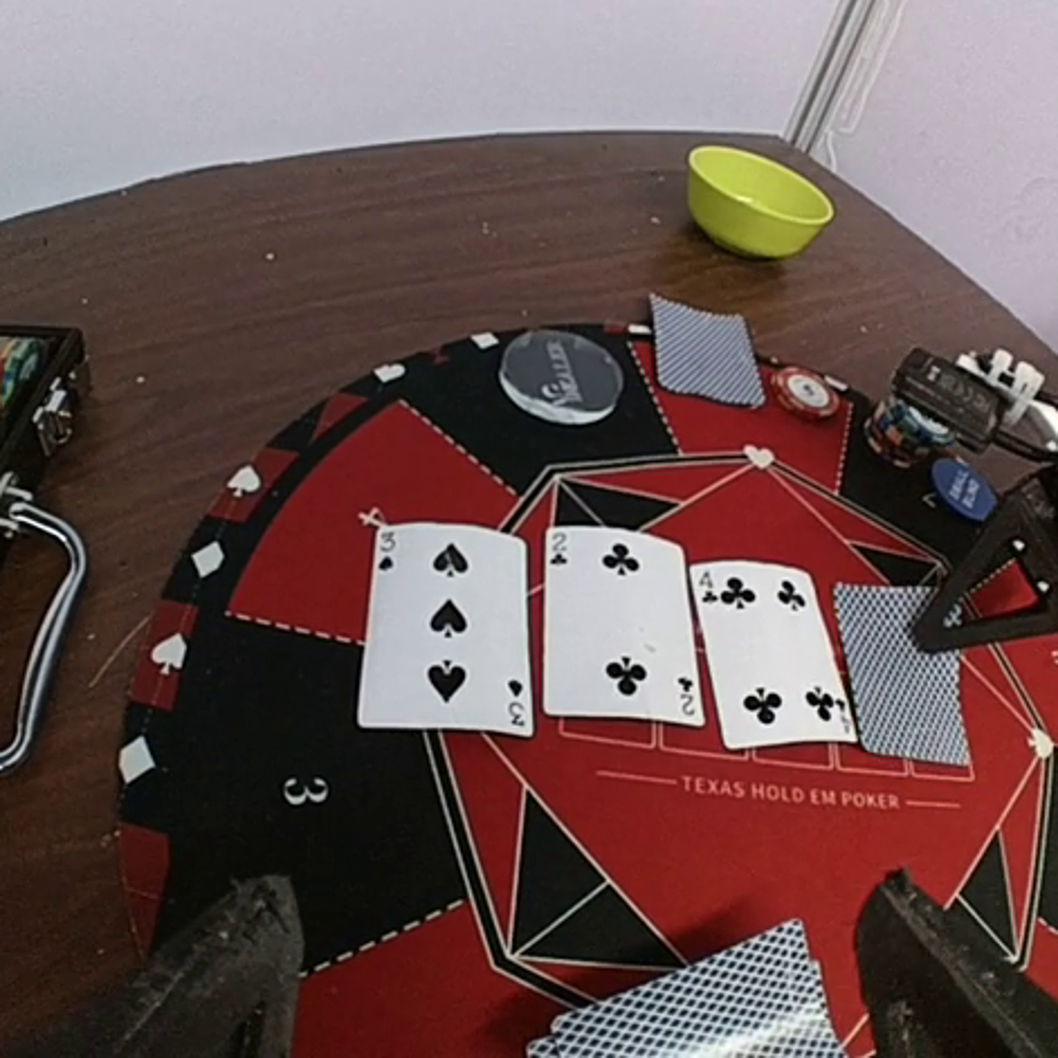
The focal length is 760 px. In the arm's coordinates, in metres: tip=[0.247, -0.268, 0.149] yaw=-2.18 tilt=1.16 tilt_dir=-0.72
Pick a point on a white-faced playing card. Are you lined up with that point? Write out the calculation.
White-faced playing card: pixel (448, 630)
Spot straight below the gripper: (471, 1011)
Gap right in the image ≈ -0.018 m
Gap up in the image ≈ 0.129 m
Image right, in the arm's axes = (cos(yaw), sin(yaw)) = (cos(-2.18), sin(-2.18)) = (-0.572, -0.820)
Image up, in the arm's axes = (-sin(yaw), cos(yaw)) = (0.820, -0.572)
Move = gap right · image right + gap up · image up = -0.018 · (-0.572, -0.820) + 0.129 · (0.820, -0.572) = (0.116, -0.059) m
Target = tip + move = (0.247, -0.268) + (0.116, -0.059) = (0.363, -0.327) m
Length of the move = √(0.116² + (-0.059)²) = 0.130 m
Lined up (within 0.02 m)? 0.130 ≥ 0.02, so no
